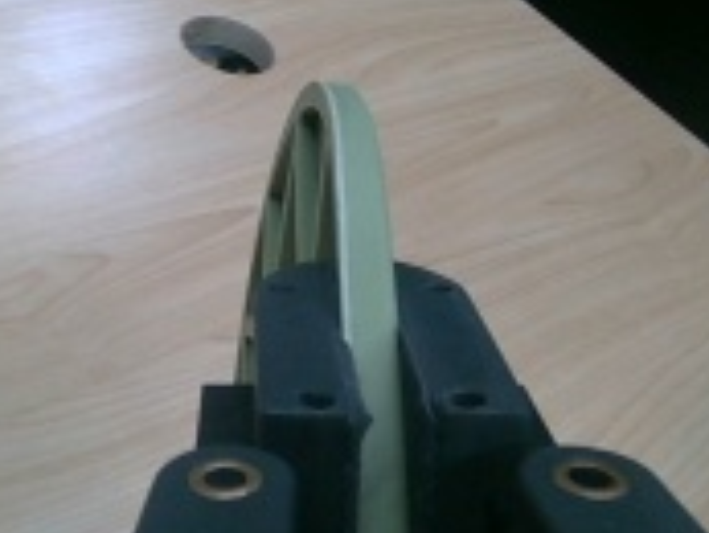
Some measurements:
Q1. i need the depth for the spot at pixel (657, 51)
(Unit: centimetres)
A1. 99.8cm

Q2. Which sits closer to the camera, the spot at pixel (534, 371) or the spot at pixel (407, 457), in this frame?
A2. The spot at pixel (407, 457)

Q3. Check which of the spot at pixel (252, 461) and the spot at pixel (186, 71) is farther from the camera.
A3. The spot at pixel (186, 71)

